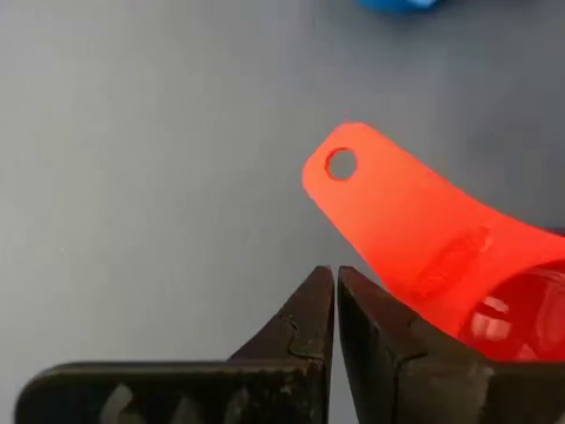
### what depth is pixel x=259, y=320 at
[A] 17.2 cm [B] 8.8 cm
A

### how far is pixel x=350, y=120 from pixel x=195, y=151 in real life
[A] 3.4 cm [B] 7.1 cm
B

### I want to know how far pixel x=168, y=319 is from pixel x=265, y=312.
[A] 2.8 cm [B] 4.7 cm
B

### What's the camera depth reading for pixel x=350, y=120?
[A] 16.2 cm [B] 23.5 cm
A

